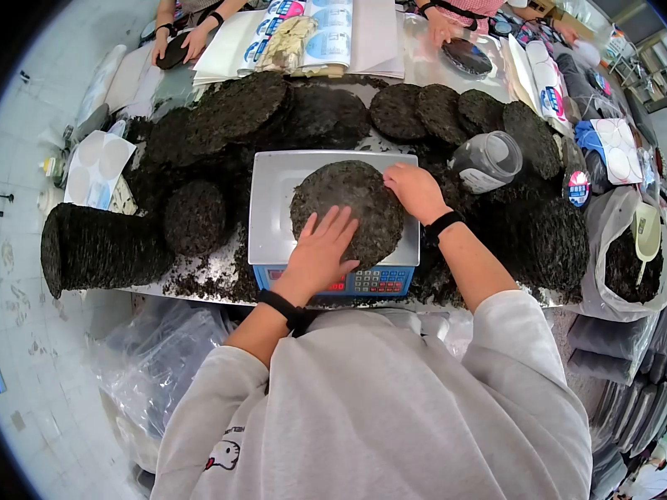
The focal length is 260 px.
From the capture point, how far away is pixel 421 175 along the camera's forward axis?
0.41 metres

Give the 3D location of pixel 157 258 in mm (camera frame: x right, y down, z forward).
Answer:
(-516, 15, 618)

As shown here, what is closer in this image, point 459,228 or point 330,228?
point 459,228

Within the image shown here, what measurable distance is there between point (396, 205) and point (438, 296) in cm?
34.6

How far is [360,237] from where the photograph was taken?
1.510ft

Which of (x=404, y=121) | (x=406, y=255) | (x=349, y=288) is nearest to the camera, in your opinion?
(x=406, y=255)

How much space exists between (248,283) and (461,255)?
1.726 ft

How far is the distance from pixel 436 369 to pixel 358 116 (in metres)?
0.65

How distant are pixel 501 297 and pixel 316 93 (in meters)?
0.66

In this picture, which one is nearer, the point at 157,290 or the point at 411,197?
the point at 411,197

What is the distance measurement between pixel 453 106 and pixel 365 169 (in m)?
0.43

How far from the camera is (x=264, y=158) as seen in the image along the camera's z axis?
481 millimetres

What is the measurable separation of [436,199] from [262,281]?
380 mm

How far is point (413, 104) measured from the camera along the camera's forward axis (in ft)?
2.07

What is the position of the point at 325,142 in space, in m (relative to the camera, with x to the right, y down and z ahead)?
(-0.027, -0.290, 0.647)

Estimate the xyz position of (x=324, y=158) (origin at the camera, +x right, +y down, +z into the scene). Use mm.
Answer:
(-21, -182, 490)

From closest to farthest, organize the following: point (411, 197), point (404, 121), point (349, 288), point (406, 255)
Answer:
point (411, 197)
point (406, 255)
point (349, 288)
point (404, 121)

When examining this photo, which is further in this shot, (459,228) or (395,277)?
(395,277)

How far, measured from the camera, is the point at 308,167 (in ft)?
1.59

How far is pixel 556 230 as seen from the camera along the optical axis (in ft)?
1.27

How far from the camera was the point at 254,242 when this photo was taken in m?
0.48

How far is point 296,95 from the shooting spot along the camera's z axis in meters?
0.59

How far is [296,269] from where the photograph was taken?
0.39 meters
